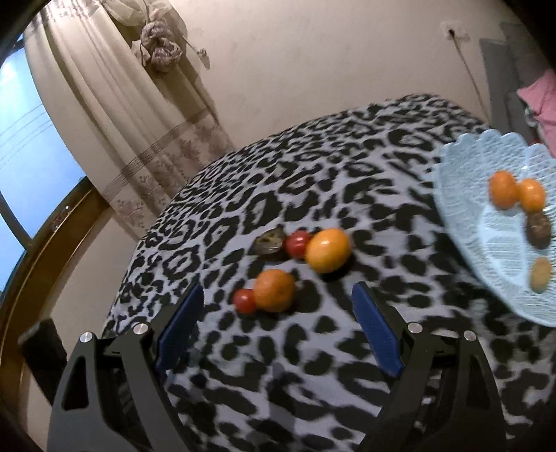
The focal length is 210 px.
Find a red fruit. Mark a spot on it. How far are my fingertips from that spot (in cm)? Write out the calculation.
Where the fingertips would meet: pixel (277, 287), depth ~ 12.9 cm
Red fruit: pixel (296, 243), depth ~ 21.5 cm
Ahead = object depth - fingertip depth = 21.5 - 12.9 = 8.6 cm
Right of the fingertips ~ 2.0 cm
Down from the fingertips ~ -2.1 cm
Straight-line distance = sqrt(ahead**2 + right**2 + down**2) = sqrt(8.6**2 + 2.0**2 + (-2.1)**2) = 9.1 cm
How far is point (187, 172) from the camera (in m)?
0.975
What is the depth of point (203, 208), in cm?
40.7
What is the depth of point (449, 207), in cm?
13.1
